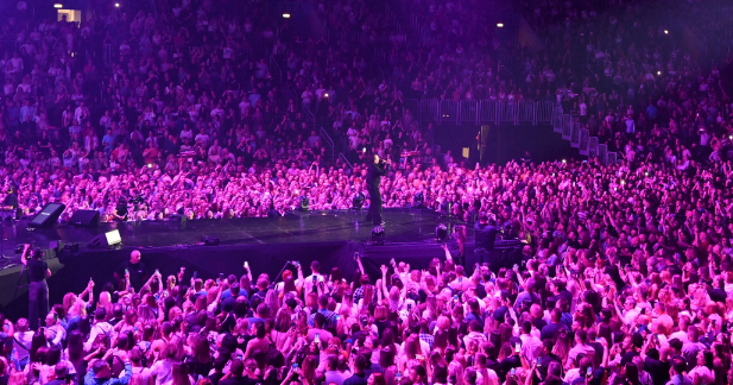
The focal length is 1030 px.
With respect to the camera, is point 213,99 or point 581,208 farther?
point 213,99

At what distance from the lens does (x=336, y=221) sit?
1750 cm

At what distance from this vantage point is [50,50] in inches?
907

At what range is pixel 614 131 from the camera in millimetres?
23277

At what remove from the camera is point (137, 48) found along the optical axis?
77.7ft

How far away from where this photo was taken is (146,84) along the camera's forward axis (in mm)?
22225

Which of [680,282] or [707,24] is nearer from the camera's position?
[680,282]

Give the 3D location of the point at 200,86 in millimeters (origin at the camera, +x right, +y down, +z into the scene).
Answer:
(-3574, -2320, 22956)

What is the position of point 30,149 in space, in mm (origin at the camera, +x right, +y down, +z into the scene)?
(-6050, -807, 19622)

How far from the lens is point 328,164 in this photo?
68.9ft

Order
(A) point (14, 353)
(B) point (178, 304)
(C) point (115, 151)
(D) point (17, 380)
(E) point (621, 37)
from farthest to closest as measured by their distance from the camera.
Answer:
(E) point (621, 37) → (C) point (115, 151) → (B) point (178, 304) → (A) point (14, 353) → (D) point (17, 380)

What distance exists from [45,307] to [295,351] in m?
4.97

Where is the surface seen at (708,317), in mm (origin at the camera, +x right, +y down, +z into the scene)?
(3265, 1206, 9654)

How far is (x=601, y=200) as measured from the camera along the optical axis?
1615 centimetres

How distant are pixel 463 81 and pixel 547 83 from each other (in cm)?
217

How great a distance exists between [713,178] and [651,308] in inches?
358

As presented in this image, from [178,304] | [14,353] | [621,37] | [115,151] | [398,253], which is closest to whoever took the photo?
[14,353]

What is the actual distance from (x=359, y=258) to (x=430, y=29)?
491 inches

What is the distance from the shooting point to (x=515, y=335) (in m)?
9.30

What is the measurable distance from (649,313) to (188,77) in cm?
1523

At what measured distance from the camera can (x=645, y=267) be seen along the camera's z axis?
12.5 metres

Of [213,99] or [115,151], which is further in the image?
[213,99]

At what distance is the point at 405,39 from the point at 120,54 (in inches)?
269
